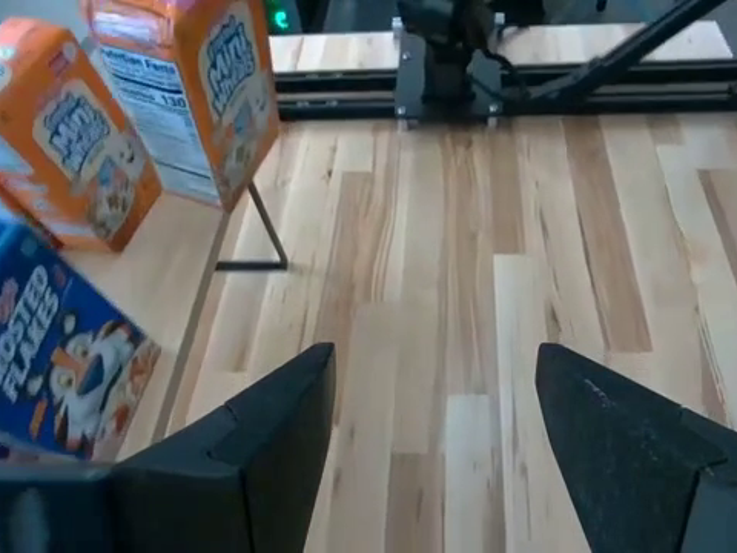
Prompt: How far does the spot at pixel (206, 288) lie from the point of view of this shot?
Response: That's 338mm.

Prompt: What's the z-distance of the spot at pixel (166, 452) from the camera?
Response: It's roughly 62mm from the lens.

Prompt: How far into the scene is the spot at pixel (215, 400), counting from the camera?
Response: Somewhere near 443mm.

